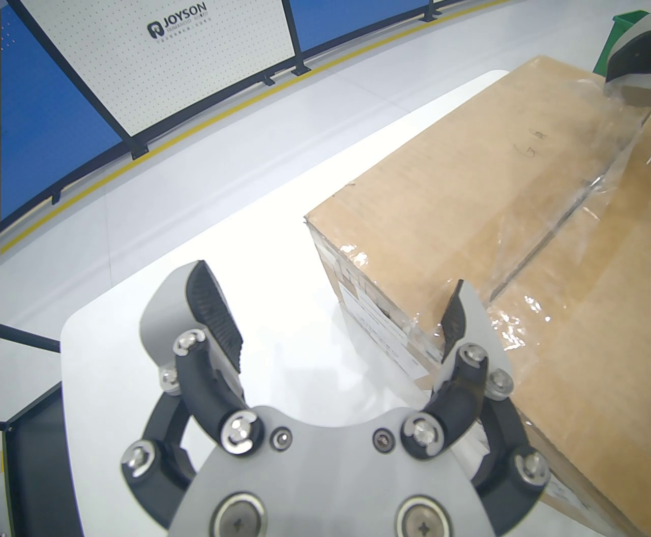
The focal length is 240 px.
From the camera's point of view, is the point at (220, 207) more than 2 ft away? Yes
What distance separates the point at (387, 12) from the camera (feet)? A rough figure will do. 7 ft
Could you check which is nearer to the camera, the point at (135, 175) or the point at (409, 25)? The point at (135, 175)
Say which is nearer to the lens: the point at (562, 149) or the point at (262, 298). The point at (562, 149)
